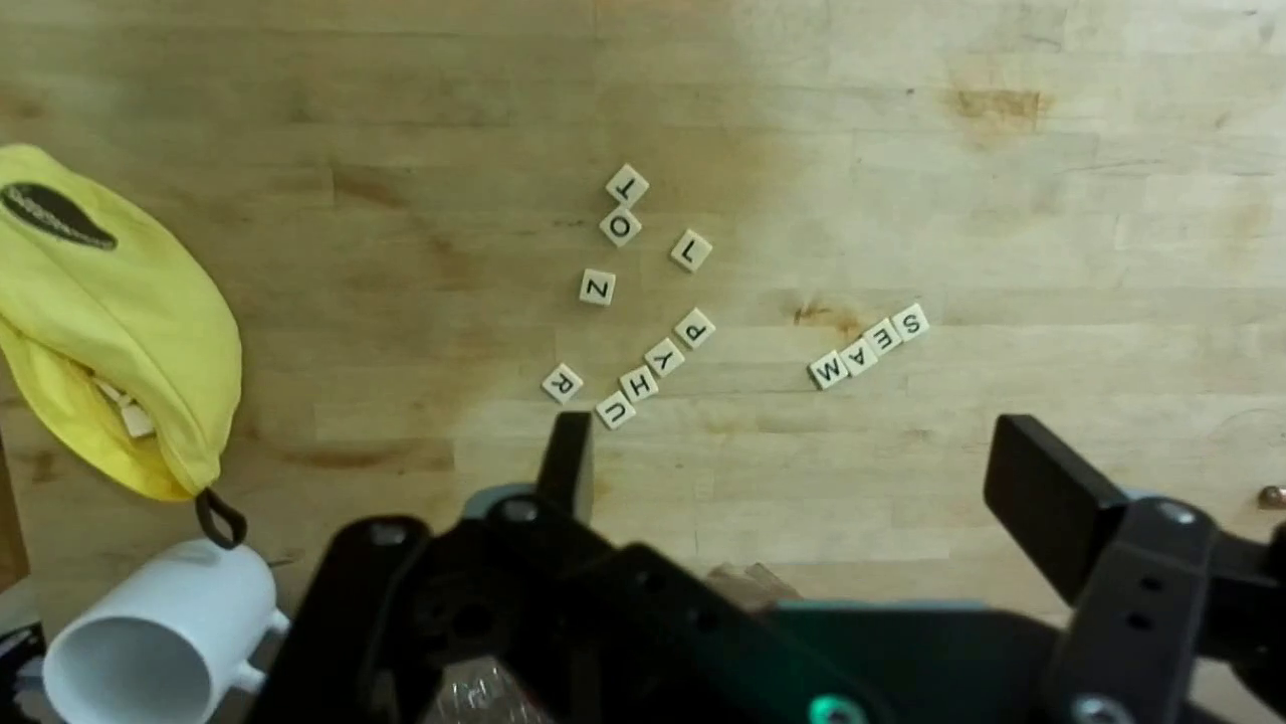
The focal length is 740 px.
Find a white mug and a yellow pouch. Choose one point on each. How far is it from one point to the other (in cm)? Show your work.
White mug: pixel (149, 660), depth ≈ 42.1 cm
Yellow pouch: pixel (114, 308), depth ≈ 38.8 cm
Offset across the image ≈ 19.8 cm
Depth offset = 42.1 - 38.8 = 3.3 cm
Total distance = √(offset across the image² + depth offset²) = √(19.8² + 3.3²) = 20.1 cm
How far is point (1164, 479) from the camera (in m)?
0.499
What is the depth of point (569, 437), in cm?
14.3
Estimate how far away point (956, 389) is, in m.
0.472
